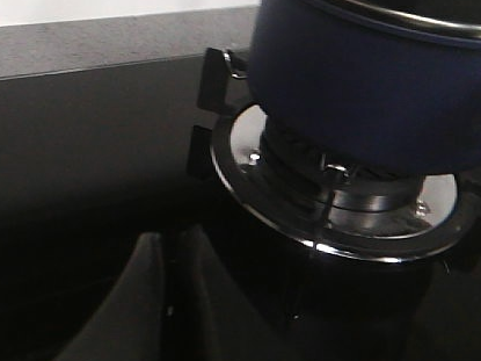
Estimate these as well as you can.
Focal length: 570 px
Q1. Is the gap between the fingertips and the pot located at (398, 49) smaller than 7.7 centimetres?
A1. no

